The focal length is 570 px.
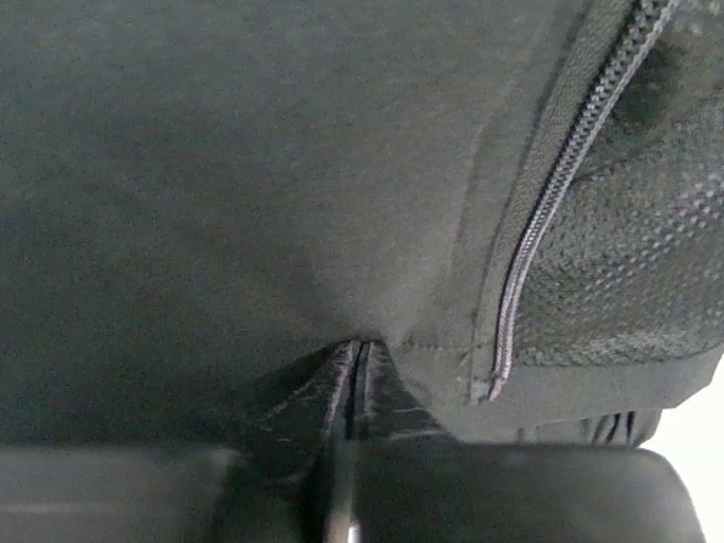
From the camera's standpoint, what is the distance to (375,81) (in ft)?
0.370

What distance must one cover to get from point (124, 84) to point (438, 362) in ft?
0.349

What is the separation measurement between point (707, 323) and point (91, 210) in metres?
0.168

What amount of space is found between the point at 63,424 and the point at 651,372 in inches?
6.75

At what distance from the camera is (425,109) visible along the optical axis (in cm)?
11.9

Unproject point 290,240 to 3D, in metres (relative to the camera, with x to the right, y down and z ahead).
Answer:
(-0.016, -0.007, 0.126)

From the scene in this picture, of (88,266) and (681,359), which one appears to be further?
(681,359)

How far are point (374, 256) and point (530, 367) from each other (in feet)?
0.227

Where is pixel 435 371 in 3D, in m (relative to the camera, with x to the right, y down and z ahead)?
(0.022, 0.029, 0.163)

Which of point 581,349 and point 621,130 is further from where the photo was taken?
point 581,349

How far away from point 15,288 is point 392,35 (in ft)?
0.299

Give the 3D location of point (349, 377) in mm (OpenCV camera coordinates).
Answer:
(-2, 22, 118)

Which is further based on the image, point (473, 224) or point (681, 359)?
point (681, 359)

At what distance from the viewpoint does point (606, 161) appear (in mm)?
143

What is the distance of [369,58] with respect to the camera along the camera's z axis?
0.362ft

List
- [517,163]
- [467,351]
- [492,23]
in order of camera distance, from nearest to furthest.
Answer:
[492,23], [517,163], [467,351]

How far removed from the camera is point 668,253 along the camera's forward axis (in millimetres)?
151

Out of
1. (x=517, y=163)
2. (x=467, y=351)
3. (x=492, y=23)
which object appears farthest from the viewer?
(x=467, y=351)

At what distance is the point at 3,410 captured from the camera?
130 mm

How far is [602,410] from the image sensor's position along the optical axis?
7.37 inches

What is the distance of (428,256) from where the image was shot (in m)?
0.141

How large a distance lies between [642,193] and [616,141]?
16 millimetres

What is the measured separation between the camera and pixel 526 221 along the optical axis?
5.54 inches
